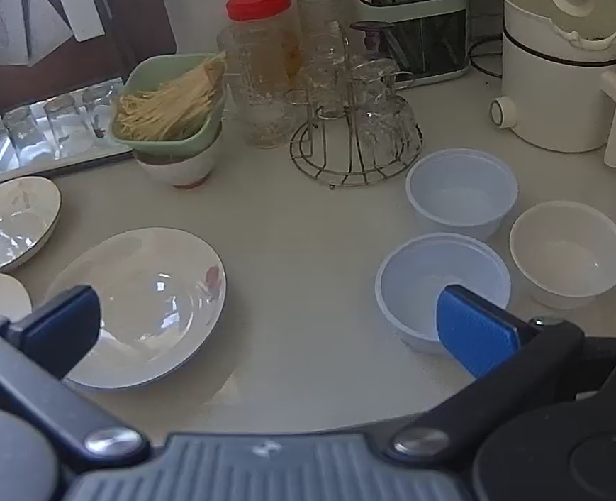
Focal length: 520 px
[request] Checking: how far is the spot at <343, 81> from my camera right now? Tell me briefly.
[reply] Approximately 622 mm.
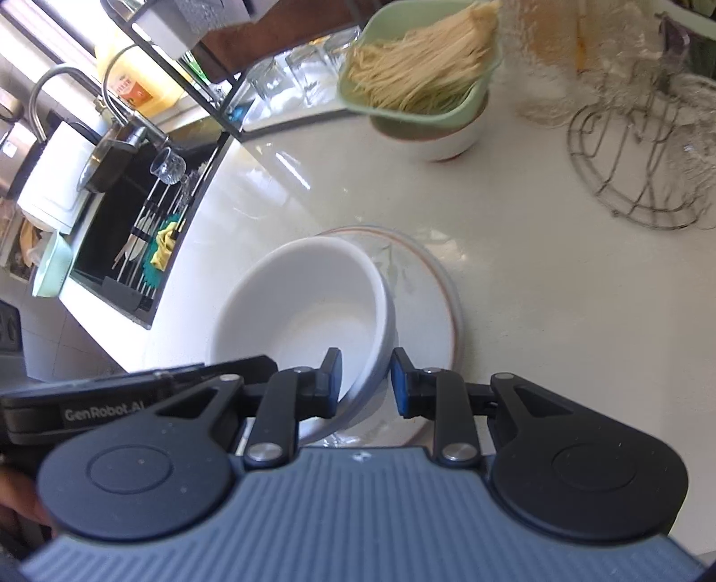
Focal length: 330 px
[request] Checking: how far is the spot at <203, 270> from my camera right now? Tell me briefly.
[reply] Approximately 404 mm.
